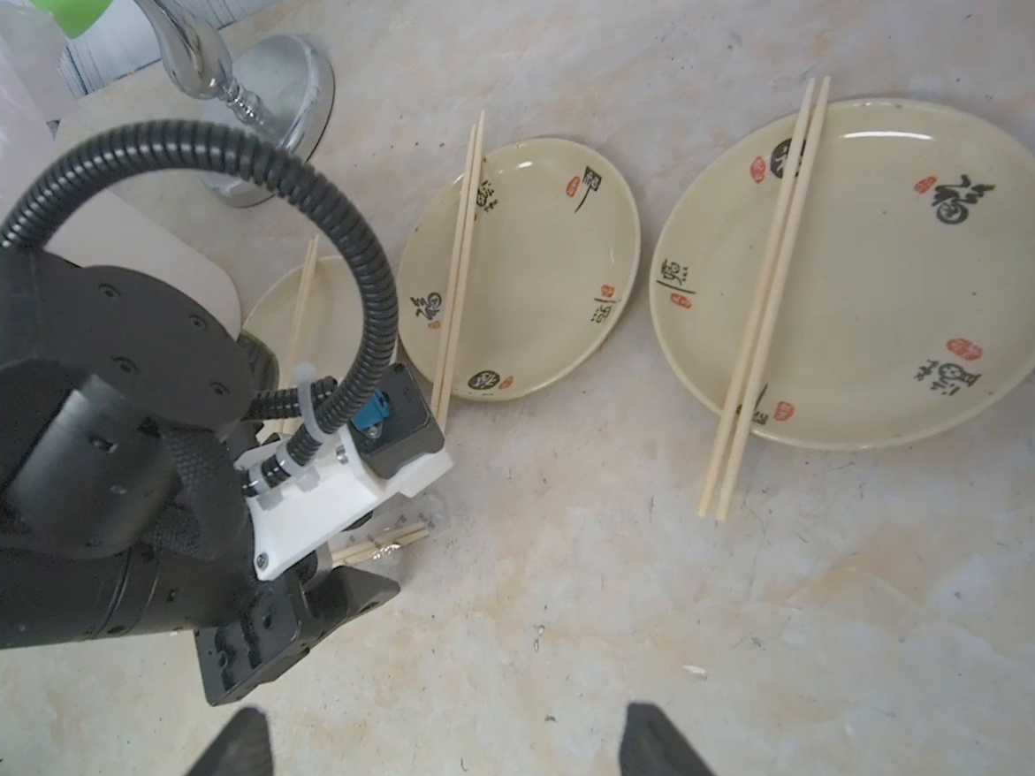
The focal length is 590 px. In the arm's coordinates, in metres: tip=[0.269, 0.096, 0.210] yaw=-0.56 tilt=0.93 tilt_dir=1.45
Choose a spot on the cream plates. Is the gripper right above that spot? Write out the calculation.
Cream plates: pixel (898, 277)
Where the gripper would land: (683, 656)
Error right in the picture ≈ 0.105 m
Error up in the picture ≈ 0.141 m
Picture right, in the arm's axes = (cos(yaw), sin(yaw)) = (cos(-0.56), sin(-0.56)) = (0.847, -0.531)
Picture up, in the arm's axes = (-sin(yaw), cos(yaw)) = (0.531, 0.847)
Move = error right × picture right + error up × picture up = 0.105 × (0.847, -0.531) + 0.141 × (0.531, 0.847) = (0.164, 0.064) m
Goal = tip + move = (0.269, 0.096) + (0.164, 0.064) = (0.433, 0.160) m
Distance to move = √(0.164² + 0.064²) = 0.176 m
Lined up (within 0.02 m)? 0.176 ≥ 0.02, so no
